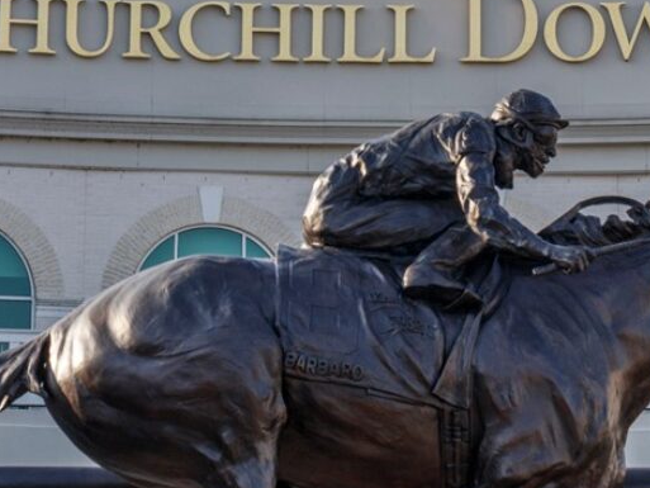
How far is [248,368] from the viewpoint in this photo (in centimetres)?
862

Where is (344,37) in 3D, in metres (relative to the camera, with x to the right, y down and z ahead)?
(0.25, -2.71, 32.45)

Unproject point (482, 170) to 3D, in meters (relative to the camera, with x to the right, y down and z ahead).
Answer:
(0.57, -0.26, 8.91)

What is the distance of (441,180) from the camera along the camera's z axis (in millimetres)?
9165

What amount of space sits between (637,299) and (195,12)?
23718 millimetres

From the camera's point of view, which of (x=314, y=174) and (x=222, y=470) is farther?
(x=314, y=174)

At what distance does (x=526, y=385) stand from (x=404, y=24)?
23963 millimetres

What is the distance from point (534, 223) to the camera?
3185 centimetres

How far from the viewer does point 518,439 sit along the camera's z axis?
8.67m

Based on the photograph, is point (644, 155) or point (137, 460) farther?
point (644, 155)

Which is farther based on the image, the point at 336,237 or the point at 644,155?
the point at 644,155

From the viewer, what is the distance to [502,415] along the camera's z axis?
343 inches

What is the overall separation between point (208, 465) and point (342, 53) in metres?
24.0

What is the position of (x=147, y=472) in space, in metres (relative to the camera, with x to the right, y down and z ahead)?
(-0.63, 0.81, 8.87)

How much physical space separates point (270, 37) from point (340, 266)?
2372 cm

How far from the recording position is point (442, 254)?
890cm

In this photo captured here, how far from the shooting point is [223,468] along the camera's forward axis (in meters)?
8.59

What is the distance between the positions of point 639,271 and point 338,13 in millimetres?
23533

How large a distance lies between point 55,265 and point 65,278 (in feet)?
0.69

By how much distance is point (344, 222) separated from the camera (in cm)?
917

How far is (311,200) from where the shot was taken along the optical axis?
9.42 m
